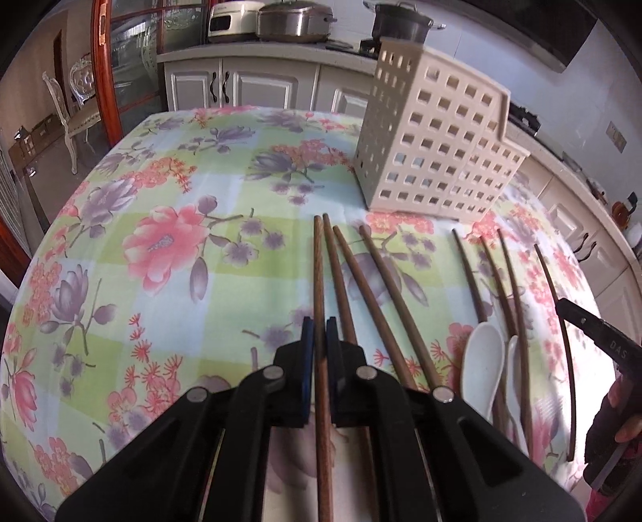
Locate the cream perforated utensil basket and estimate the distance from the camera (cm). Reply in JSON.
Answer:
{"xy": [433, 157], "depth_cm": 16.8}

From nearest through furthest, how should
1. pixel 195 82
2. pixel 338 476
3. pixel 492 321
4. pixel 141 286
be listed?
1. pixel 338 476
2. pixel 141 286
3. pixel 492 321
4. pixel 195 82

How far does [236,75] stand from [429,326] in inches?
36.18

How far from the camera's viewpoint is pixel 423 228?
0.714ft

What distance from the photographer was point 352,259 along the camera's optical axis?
17.8 cm

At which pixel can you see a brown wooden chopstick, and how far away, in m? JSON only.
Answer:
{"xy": [318, 273], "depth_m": 0.165}

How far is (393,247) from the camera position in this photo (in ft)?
0.645

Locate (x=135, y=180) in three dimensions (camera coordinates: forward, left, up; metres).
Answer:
(0.204, 0.202, 0.092)

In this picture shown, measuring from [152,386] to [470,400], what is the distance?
7.58 inches

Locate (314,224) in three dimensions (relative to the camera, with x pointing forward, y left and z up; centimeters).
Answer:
(19.6, 0.4, 3.2)

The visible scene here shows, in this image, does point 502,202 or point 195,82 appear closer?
point 502,202

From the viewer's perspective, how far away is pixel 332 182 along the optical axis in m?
0.236

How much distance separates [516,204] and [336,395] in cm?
43.6

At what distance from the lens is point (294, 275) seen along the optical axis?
0.166 metres

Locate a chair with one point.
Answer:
(83, 120)

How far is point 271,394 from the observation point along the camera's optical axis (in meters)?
0.067

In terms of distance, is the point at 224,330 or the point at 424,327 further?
the point at 424,327

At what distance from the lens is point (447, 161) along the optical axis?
171 mm

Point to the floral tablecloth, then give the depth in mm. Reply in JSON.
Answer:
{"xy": [160, 240], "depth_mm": 164}

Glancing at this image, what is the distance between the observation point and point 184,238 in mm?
170

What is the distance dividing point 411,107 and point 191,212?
0.616ft
